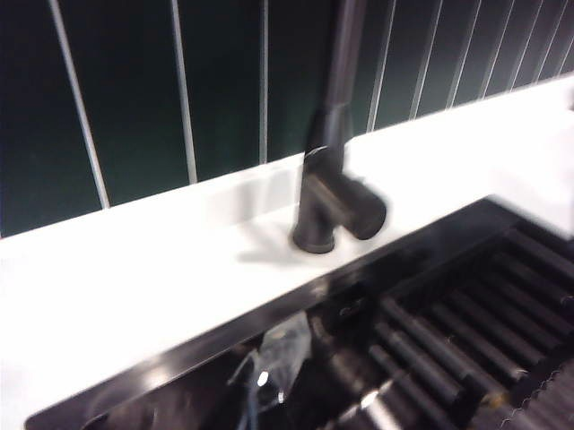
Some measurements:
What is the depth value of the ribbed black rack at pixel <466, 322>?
Close to 42.3cm.
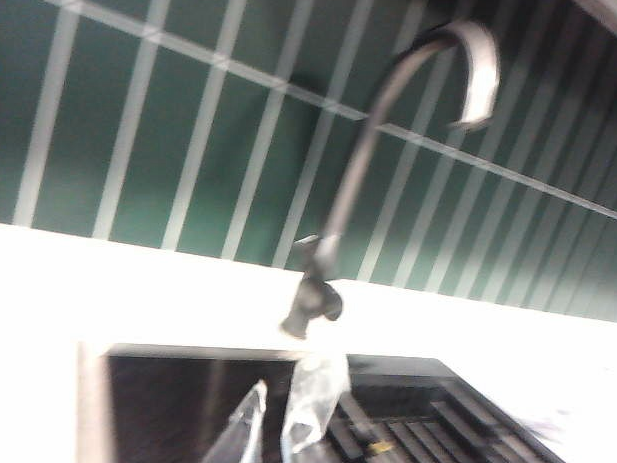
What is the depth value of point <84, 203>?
Close to 51.7cm.
